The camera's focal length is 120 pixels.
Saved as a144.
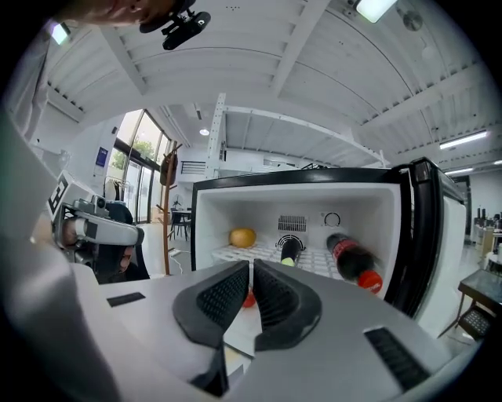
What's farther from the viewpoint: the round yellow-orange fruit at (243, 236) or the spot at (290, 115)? The spot at (290, 115) is further away.
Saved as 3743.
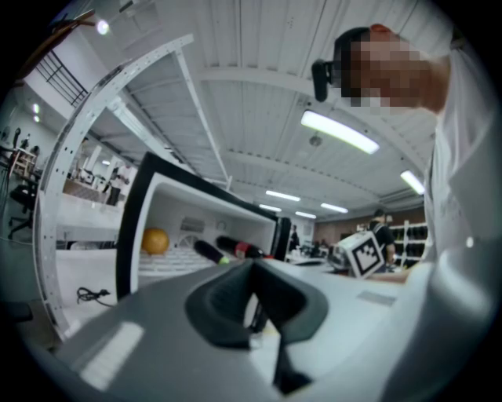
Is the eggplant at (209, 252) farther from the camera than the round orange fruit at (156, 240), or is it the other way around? The farther one is the eggplant.
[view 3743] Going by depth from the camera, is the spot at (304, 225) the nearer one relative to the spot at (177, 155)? no
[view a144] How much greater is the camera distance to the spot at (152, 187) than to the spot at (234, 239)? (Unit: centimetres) Estimated 406 centimetres.
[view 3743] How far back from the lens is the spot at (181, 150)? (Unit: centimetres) I'd estimate 125 centimetres.
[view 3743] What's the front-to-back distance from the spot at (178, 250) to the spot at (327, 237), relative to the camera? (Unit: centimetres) That's about 511 centimetres.
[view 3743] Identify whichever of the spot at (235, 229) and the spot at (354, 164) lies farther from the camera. the spot at (354, 164)
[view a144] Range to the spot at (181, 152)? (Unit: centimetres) 614 centimetres.
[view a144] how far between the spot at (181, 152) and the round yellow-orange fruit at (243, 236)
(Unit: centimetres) Roughly 773 centimetres in a straight line.
